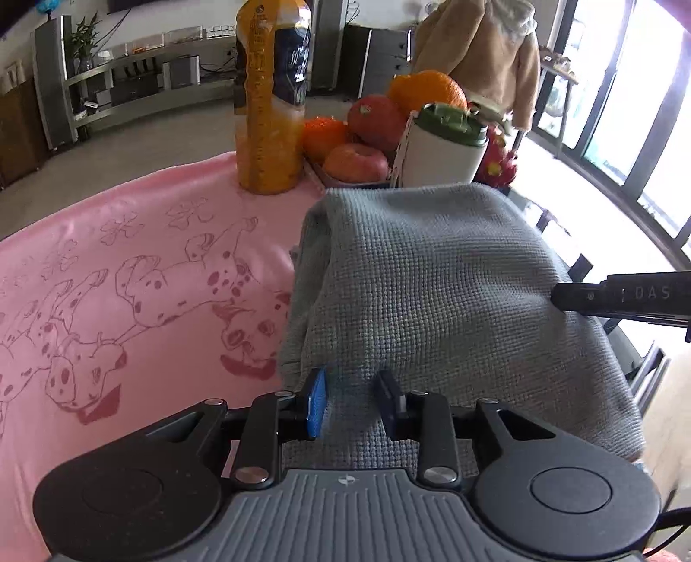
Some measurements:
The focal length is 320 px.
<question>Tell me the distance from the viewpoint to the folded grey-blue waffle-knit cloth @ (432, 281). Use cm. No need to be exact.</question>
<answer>Estimated at 16 centimeters.</answer>
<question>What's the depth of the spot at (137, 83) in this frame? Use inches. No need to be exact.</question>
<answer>The spot at (137, 83) sits about 52 inches away.</answer>
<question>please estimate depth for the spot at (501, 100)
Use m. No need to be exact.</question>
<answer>About 1.18 meters.</answer>
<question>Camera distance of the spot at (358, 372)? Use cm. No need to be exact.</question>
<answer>It's about 14 centimeters away.</answer>
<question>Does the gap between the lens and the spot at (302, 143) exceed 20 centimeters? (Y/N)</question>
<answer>Y</answer>
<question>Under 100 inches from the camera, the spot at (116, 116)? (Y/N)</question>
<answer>Y</answer>
